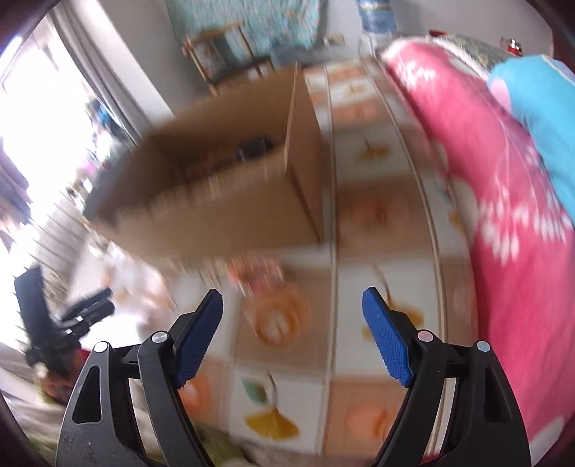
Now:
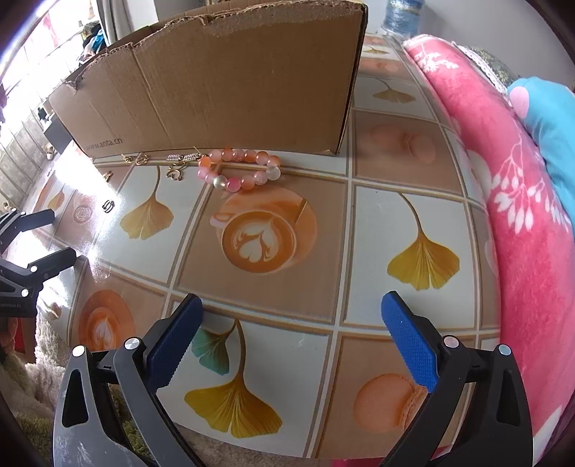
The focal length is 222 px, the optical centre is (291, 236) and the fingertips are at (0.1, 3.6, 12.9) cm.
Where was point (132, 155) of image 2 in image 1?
[176, 259]
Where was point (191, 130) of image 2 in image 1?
[214, 248]
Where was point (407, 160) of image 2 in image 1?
[381, 233]
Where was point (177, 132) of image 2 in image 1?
[204, 248]
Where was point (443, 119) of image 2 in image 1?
[421, 160]
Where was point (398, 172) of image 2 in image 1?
[373, 247]
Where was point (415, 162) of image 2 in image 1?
[388, 232]
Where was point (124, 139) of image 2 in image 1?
[164, 252]
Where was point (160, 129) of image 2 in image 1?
[191, 247]
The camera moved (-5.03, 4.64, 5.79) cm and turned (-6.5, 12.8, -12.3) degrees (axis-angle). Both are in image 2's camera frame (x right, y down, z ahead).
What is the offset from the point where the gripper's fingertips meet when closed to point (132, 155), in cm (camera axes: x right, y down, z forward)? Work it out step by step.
Match in image 1: (176, 259)
Lens distortion: too large to triangulate
Depth ~ 16.4 cm
Right of the camera ~ -15.5 cm
Down from the camera ~ -7.9 cm
Offset = (right, down, depth) - fingertips = (-15.5, -7.9, 16.4) - (0.1, 3.6, 12.9) = (-15.6, -11.5, 3.5) cm
Between the fingers? no
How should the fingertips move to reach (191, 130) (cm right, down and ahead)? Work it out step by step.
Match in image 1: (214, 248)
Lens distortion: too large to triangulate
Depth ~ 14.8 cm
Right of the camera ~ -8.0 cm
Down from the camera ~ -8.4 cm
Offset = (right, down, depth) - fingertips = (-8.0, -8.4, 14.8) - (0.1, 3.6, 12.9) = (-8.1, -12.0, 1.9) cm
Between the fingers? no
